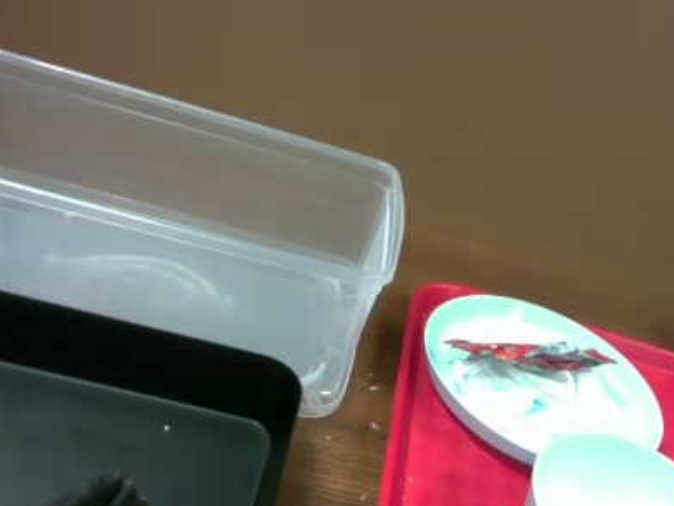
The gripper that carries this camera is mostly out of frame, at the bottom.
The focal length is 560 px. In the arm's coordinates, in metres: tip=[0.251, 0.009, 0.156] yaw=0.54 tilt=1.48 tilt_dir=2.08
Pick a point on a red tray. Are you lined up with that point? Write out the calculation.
Red tray: at (454, 489)
Spot straight below the gripper: below the picture
Offset right in the picture ≈ 0.076 m
Offset up in the picture ≈ 0.154 m
Picture right, in the arm's axes = (cos(yaw), sin(yaw)) = (cos(0.54), sin(0.54)) = (0.858, 0.514)
Picture up, in the arm's axes = (-sin(yaw), cos(yaw)) = (-0.514, 0.858)
Move = offset right × picture right + offset up × picture up = 0.076 × (0.858, 0.514) + 0.154 × (-0.514, 0.858) = (-0.014, 0.171) m
Target = tip + move = (0.251, 0.009) + (-0.014, 0.171) = (0.237, 0.180) m
Length of the move = √((-0.014)² + 0.171²) = 0.172 m
Lined up (within 0.02 m)? 0.172 ≥ 0.02, so no
